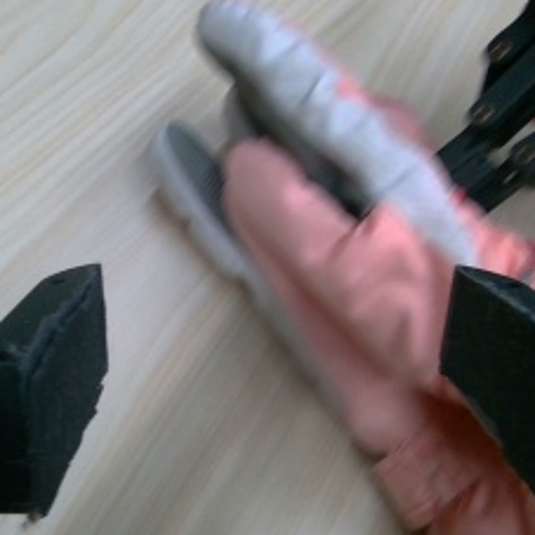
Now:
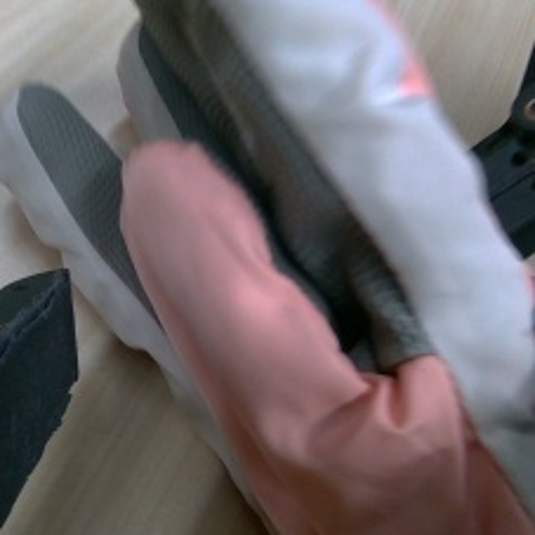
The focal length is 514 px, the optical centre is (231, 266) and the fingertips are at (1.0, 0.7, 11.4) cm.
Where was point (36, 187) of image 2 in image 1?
[175, 180]
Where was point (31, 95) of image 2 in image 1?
[175, 125]
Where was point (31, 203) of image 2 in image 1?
[172, 190]
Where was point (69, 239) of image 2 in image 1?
[194, 210]
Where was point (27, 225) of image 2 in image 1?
[167, 205]
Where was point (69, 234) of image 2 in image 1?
[194, 207]
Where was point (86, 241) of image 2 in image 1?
[205, 212]
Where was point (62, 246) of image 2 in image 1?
[190, 216]
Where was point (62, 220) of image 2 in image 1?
[190, 198]
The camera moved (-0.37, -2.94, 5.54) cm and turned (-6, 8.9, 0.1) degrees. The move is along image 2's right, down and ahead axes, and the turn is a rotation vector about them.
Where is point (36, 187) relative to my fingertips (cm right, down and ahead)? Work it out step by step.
Same point in image 1: (175, 180)
Lens distortion: small
Corrected for the turn = (175, 180) rotated by (6, -8.9, -0.1) degrees = (89, 120)
Disparity in y = 120 − 187 = -67 px
Pixels from centre = 120 − 266 = -146 px
Depth = (focal length × move down − pixels from centre × move ahead) / disparity = (514 × (-2.94) − (-146) × 5.54) / (-67) = (-1511.16 − (-808.84)) / (-67) = -702.32 / (-67) = 10.5 cm
Right of the camera = (x − centre x) × depth / focal length = (36 − 231) × 10.5 / 514 = -4.0 cm
Down from the camera = (y − centre y) × depth / focal length = (187 − 266) × 10.5 / 514 = -1.6 cm
Offset = (right, down, depth) − fingertips = (-4.0, -1.6, 10.5) − (1.0, 0.7, 11.4) = (-5.0, -2.3, -0.9) cm
Between the fingers? no
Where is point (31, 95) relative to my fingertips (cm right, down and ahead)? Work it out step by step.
Same point in image 1: (175, 125)
Lens distortion: small
Corrected for the turn = (175, 125) rotated by (6, -8.9, -0.1) degrees = (88, 60)
Disparity in x = 88 − 31 = 57 px
Pixels from centre = 88 − 231 = -143 px
Depth = (focal length × move right − pixels from centre × move ahead) / disparity = (514 × (-0.37) − (-143) × 5.54) / 57 = (-190.18 − (-792.22)) / 57 = 602.04 / 57 = 10.6 cm
Right of the camera = (x − centre x) × depth / focal length = (31 − 231) × 10.6 / 514 = -4.1 cm
Down from the camera = (y − centre y) × depth / focal length = (95 − 266) × 10.6 / 514 = -3.5 cm
Offset = (right, down, depth) − fingertips = (-4.1, -3.5, 10.6) − (1.0, 0.7, 11.4) = (-5.1, -4.2, -0.8) cm
Between the fingers? no
